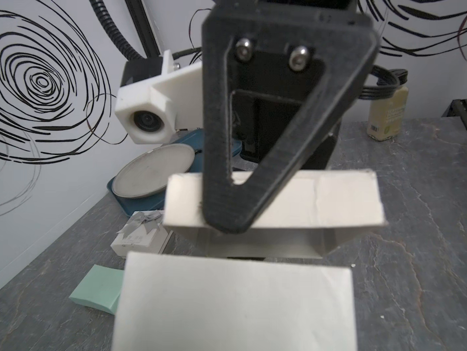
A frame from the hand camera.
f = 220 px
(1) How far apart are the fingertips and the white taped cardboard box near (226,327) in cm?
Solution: ~3.3 cm.
